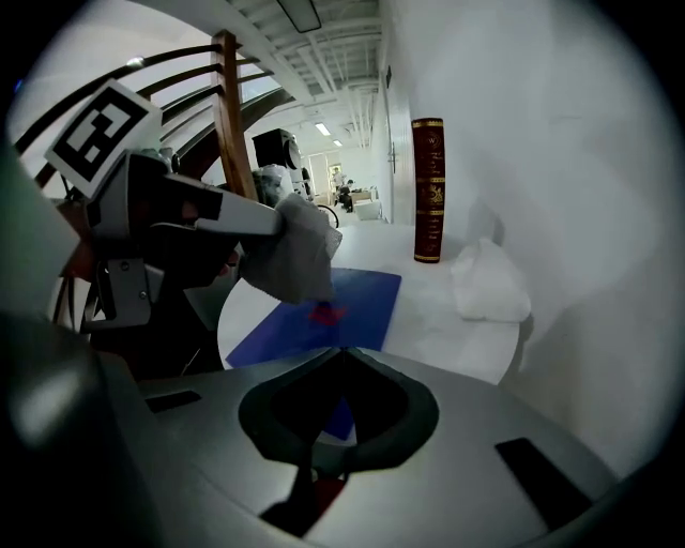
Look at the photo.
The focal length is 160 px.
pixel <391, 298> distance to camera:
20.7 cm
grey cloth pixel:
<295, 252>
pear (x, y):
Not in this picture
dist pixel <370, 182> to pixel <277, 170>:
325.3 cm
